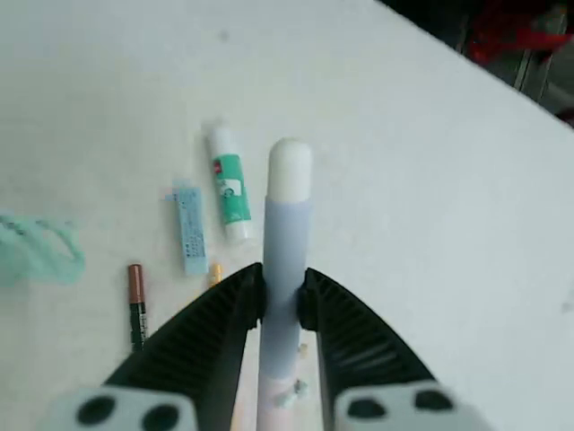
The pale marker at pixel (287,225) sits 12.7cm from the camera.
Straight-line distance, the pale marker at pixel (287,225) to the point at (475,100): 33.4cm.
The point at (295,248) has a depth from the camera of 13.0cm.
The camera is separated from the point at (475,100) by 38.8cm.
The point at (87,252) lies at roughly 27.7cm from the camera.
Ranking the point at (320,87) and the point at (198,224) by depth, the farther comes out as the point at (320,87).
From the look of it, the point at (362,241) is 33.5cm from the camera.
The camera depth at the point at (517,367) is 35.3cm.
